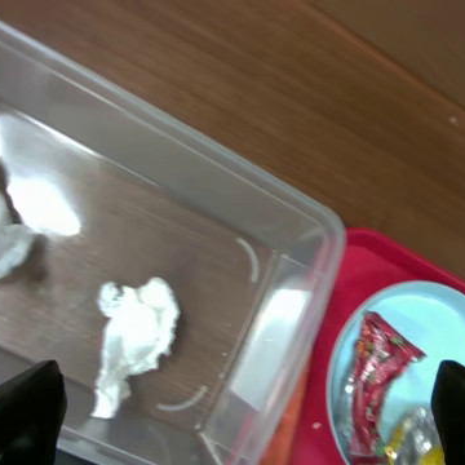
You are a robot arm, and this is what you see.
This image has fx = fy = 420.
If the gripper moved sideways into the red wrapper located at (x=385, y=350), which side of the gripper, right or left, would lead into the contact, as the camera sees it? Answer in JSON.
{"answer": "right"}
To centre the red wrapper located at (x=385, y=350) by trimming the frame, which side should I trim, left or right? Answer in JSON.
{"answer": "left"}
